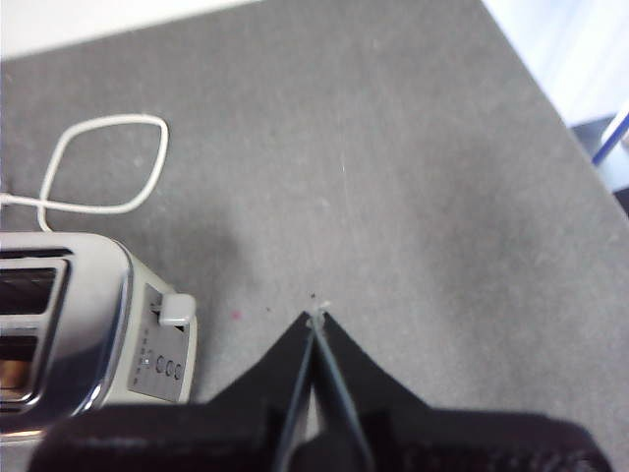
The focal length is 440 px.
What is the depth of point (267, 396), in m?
0.082
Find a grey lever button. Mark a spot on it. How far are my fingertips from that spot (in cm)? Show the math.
Where the fingertips would meet: pixel (322, 320), depth: about 13.4 cm
Grey lever button: pixel (174, 310), depth: about 36.7 cm
Forward = object depth - fingertip depth = 36.7 - 13.4 = 23.3 cm
Right of the fingertips: about -12.2 cm
Down from the fingertips: about 3.6 cm
Distance = sqrt(forward^2 + right^2 + down^2) = sqrt(23.3^2 + (-12.2)^2 + 3.6^2) = 26.5 cm
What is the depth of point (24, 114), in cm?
64.3
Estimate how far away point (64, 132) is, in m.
0.624
